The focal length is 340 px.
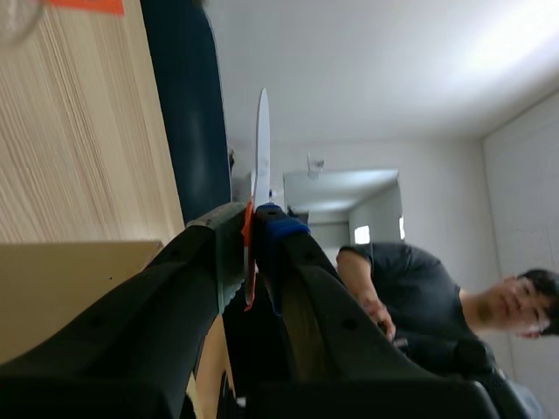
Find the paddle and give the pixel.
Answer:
(262, 148)

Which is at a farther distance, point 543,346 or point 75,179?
point 543,346

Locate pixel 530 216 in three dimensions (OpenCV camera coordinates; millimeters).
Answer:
(1732, 59, 2376)

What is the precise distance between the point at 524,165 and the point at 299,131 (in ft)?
5.397

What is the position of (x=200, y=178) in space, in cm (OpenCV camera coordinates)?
(-14.8, -5.2, 60.6)

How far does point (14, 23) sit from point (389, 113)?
243.4 cm

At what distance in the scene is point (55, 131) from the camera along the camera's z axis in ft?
0.844

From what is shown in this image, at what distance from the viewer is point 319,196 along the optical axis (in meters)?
3.319

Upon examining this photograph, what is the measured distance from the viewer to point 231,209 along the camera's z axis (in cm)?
12.1

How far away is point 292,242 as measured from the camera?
0.099 metres

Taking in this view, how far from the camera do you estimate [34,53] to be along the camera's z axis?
0.785ft

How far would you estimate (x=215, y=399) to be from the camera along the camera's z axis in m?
0.723

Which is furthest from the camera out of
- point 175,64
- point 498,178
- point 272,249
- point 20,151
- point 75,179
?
point 498,178

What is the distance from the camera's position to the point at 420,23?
1.530m

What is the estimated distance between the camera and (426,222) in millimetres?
2831

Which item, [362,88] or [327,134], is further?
[327,134]

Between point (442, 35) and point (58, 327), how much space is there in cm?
190.6

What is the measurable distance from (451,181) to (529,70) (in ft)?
3.646

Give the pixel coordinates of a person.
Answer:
[437,298]
